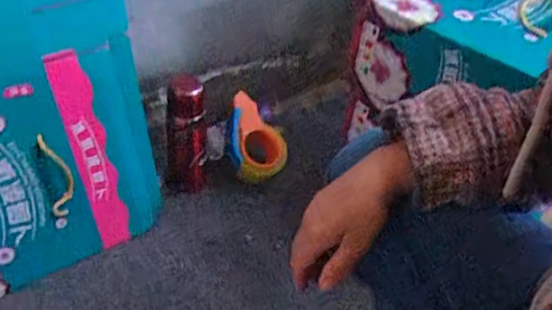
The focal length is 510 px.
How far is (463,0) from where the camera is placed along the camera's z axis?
0.716 m

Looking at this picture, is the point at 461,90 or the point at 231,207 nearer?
the point at 461,90

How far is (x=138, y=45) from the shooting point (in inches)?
35.88

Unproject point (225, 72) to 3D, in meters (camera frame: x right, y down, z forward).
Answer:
(-0.102, -0.166, 1.021)

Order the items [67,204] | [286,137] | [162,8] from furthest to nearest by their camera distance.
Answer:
1. [286,137]
2. [162,8]
3. [67,204]

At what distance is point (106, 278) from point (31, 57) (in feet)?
1.301

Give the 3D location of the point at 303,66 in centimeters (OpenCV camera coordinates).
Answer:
(6.4, -20.7, 118.4)

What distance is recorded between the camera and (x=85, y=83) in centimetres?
79.2

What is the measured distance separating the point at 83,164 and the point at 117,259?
0.606ft

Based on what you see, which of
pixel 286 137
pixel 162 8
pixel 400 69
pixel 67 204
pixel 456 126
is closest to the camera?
pixel 456 126

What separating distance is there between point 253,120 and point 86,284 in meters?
0.444

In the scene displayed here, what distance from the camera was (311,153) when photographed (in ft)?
4.064

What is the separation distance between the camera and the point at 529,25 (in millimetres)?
660

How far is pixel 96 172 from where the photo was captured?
0.825 meters

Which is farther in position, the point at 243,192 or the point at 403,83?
the point at 243,192

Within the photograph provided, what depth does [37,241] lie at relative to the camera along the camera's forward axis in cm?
79.5

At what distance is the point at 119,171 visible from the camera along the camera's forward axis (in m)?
0.918

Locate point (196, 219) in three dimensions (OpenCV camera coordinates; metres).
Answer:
(-0.151, 0.122, 0.965)

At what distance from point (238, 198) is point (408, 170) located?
2.023ft

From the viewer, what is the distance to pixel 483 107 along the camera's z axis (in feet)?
1.404

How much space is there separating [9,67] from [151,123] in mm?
266

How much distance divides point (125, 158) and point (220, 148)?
0.175 meters

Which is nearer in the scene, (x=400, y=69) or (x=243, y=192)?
(x=400, y=69)
